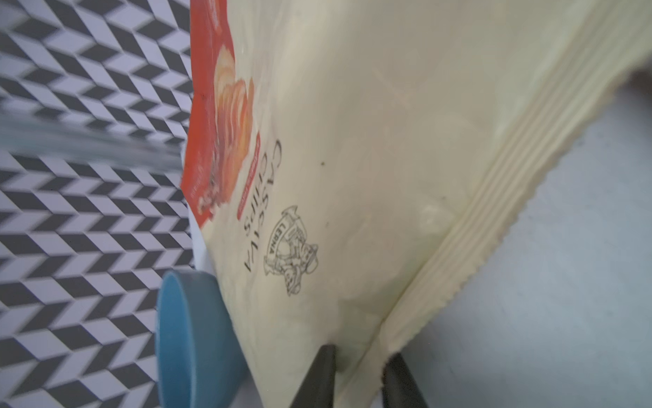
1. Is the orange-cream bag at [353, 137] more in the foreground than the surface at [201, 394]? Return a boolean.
true
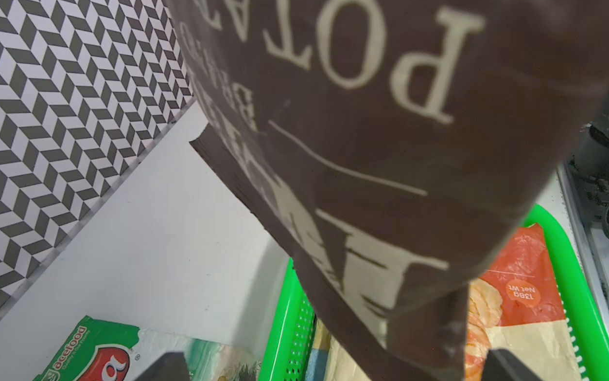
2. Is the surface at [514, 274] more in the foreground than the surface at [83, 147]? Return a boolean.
true
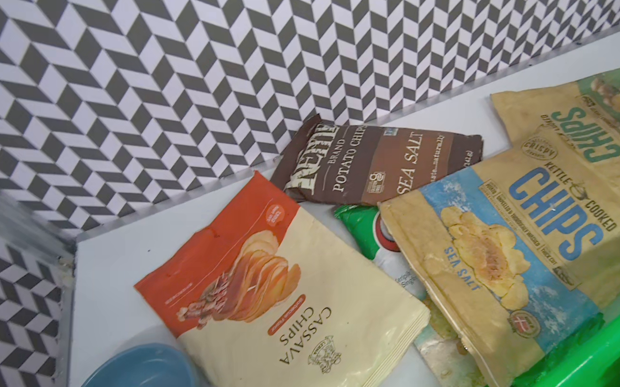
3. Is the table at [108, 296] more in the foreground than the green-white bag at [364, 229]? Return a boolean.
false
